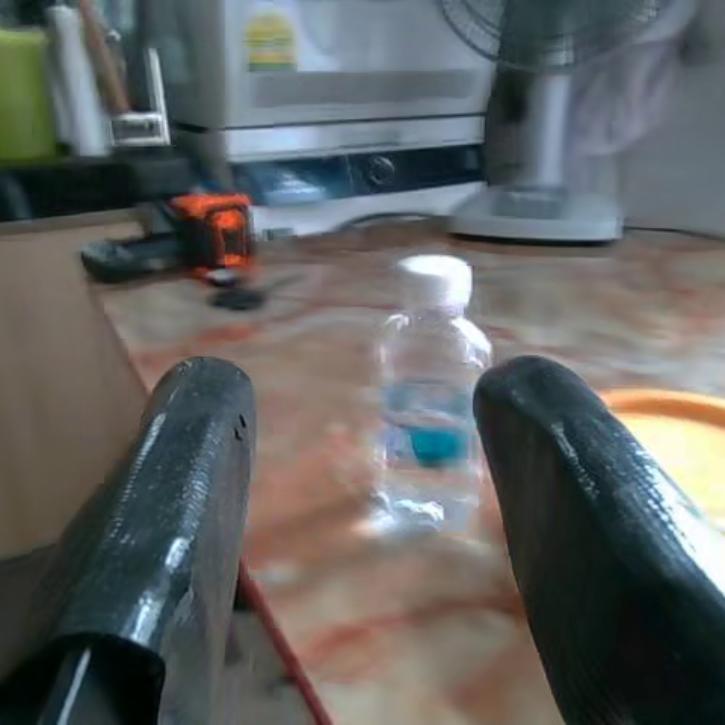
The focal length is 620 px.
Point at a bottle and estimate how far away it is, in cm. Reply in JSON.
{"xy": [434, 354], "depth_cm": 28.3}
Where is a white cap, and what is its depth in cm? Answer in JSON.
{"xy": [437, 280], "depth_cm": 27.6}
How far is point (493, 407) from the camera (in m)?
0.10
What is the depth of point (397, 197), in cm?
105.2
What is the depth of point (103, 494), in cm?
6.5
